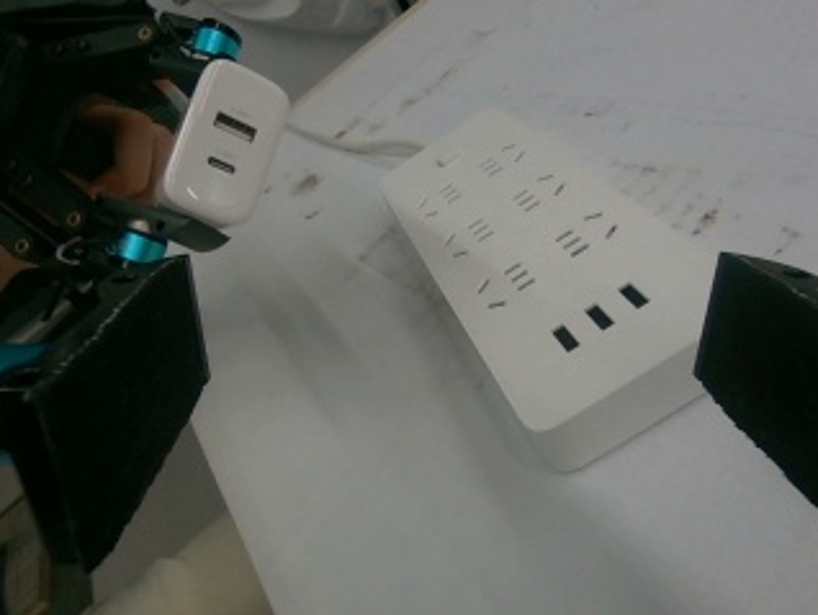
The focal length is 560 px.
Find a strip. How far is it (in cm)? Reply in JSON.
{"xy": [544, 271], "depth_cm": 22.6}
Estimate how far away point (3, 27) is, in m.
0.205
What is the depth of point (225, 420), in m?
0.312
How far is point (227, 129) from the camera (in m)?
0.169
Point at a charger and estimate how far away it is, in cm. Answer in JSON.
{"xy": [222, 142], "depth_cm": 16.8}
